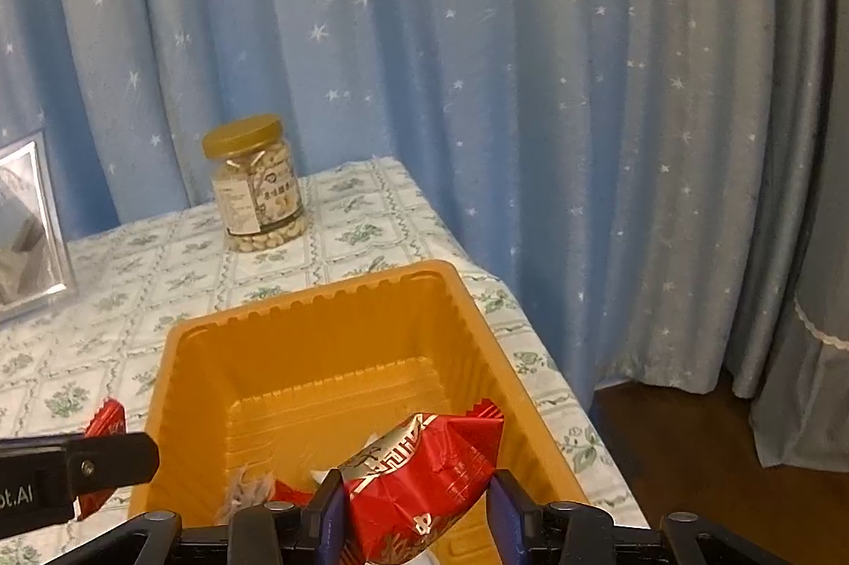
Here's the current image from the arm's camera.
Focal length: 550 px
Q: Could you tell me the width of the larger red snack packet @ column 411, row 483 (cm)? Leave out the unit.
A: 2.8
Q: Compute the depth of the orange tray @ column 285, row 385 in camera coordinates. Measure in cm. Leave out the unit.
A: 39.8
